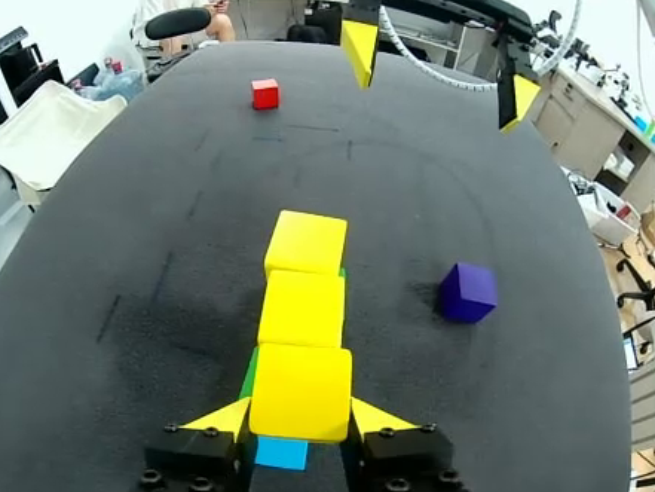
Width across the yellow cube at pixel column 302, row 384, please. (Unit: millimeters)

That'd be about 30 mm.

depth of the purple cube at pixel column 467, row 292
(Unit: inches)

The depth is 7.5 in.

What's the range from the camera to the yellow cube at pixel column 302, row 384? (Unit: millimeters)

The camera is 96 mm from the yellow cube at pixel column 302, row 384.

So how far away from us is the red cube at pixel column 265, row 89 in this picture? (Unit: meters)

Maybe 0.330 m.

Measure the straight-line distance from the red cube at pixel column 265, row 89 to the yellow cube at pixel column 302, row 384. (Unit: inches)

It comes to 14.1 in.

